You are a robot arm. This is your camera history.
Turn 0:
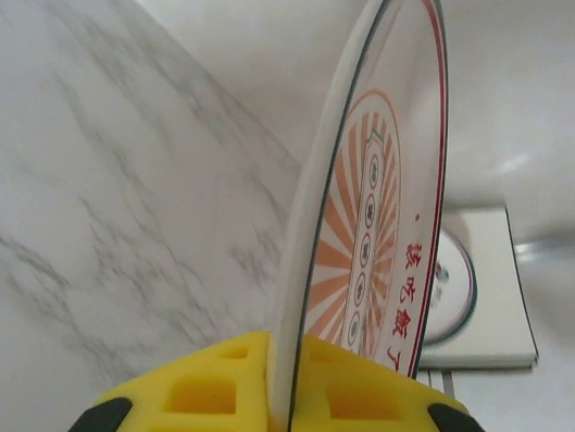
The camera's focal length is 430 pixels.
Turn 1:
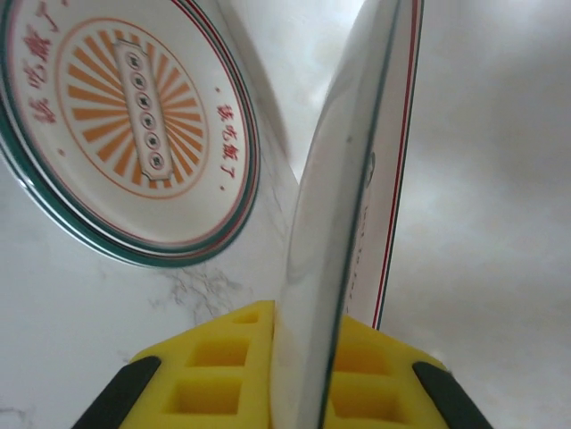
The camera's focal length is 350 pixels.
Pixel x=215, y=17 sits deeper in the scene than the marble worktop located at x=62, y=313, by 155 millimeters.
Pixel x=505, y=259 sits 393 millimeters from the camera.
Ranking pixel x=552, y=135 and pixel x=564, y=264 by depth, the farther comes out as pixel x=564, y=264.
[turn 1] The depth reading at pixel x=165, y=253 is 203 millimeters.
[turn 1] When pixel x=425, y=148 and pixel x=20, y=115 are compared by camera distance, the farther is pixel x=425, y=148.
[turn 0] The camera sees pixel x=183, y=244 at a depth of 337 millimeters.
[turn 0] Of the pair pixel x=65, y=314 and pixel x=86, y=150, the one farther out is pixel x=86, y=150.
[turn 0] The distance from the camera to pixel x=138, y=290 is 288 millimeters.
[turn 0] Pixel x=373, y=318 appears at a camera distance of 178 millimeters.
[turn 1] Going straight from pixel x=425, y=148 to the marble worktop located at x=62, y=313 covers 332 millimeters.
